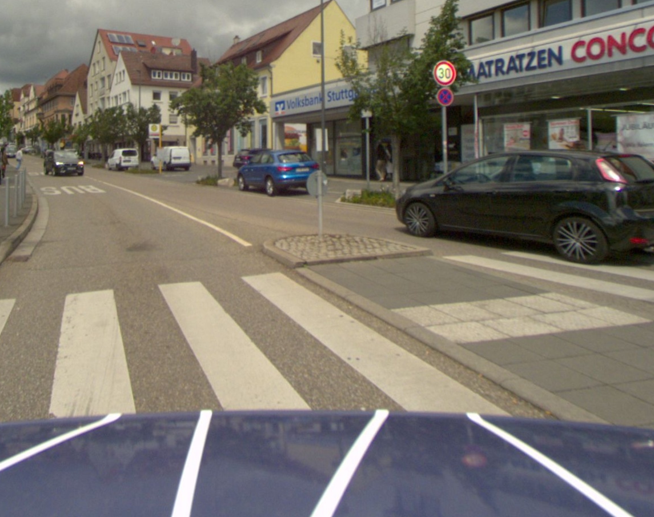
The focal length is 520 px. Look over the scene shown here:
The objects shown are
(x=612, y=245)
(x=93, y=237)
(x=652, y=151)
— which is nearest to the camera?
(x=612, y=245)

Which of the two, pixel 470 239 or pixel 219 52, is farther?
pixel 219 52

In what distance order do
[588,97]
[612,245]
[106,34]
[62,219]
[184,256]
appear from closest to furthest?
1. [612,245]
2. [184,256]
3. [62,219]
4. [588,97]
5. [106,34]

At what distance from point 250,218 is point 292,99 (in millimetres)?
15072

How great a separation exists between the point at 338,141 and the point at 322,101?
3834 millimetres

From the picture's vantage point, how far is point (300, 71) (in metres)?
37.5

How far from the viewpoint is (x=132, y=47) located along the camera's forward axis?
61251mm

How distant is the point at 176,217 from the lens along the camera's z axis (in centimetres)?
1242

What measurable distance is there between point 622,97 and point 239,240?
432 inches

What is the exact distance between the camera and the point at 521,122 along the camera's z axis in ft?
63.1

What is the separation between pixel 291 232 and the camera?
411 inches

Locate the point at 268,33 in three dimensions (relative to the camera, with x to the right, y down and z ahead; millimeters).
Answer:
(-5358, -20210, 44935)

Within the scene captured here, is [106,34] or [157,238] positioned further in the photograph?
[106,34]

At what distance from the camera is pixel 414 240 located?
1002 cm

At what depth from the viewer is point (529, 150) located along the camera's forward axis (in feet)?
55.8

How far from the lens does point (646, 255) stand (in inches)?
276

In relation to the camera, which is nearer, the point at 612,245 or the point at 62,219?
the point at 612,245

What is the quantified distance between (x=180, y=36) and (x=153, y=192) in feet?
174

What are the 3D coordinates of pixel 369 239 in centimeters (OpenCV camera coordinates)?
(63, -36, 992)

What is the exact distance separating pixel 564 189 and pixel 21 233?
29.4ft

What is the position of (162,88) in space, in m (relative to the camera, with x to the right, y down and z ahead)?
(-18.52, -18.54, 53.79)

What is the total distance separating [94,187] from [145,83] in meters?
35.9

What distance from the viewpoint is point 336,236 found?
33.2 feet
